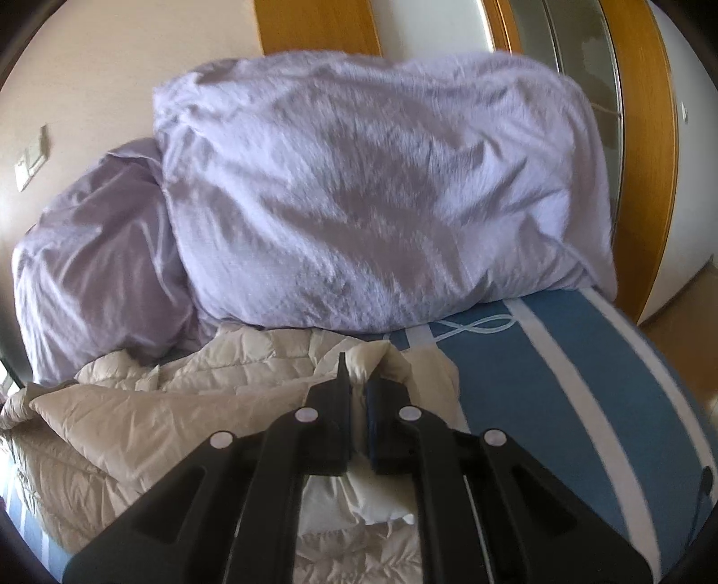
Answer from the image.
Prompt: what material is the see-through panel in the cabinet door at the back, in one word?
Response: glass

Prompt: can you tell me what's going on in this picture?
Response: a dark two-fingered gripper is pinching a puffy beige garment on a blue and white striped surface, with puffy lilac bedding piled behind it.

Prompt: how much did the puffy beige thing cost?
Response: i can't tell its price from a photo.

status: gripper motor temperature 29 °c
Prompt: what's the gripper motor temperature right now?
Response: the gripper motor is at 29 °c.

Prompt: At what distance from the camera does the jacket located at (180,404) appear?
Response: 15.0cm

Prompt: Which of pixel (470,187) and pixel (348,417) is at the greater distance from the camera?
Response: pixel (470,187)

